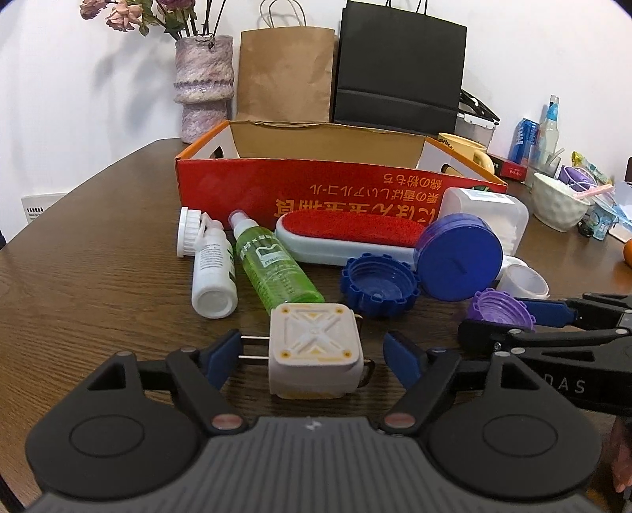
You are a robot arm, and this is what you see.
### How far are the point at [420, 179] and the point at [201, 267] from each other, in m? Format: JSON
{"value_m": 0.195}

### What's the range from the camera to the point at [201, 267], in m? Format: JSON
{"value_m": 0.177}

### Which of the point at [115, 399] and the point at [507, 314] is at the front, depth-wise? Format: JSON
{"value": "point at [115, 399]"}

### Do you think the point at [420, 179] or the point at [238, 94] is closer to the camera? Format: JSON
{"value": "point at [420, 179]"}

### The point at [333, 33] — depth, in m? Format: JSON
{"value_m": 0.466}

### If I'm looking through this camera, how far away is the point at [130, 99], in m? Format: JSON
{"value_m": 0.577}

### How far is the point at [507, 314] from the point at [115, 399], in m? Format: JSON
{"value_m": 0.218}

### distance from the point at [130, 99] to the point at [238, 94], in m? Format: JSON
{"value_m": 0.325}

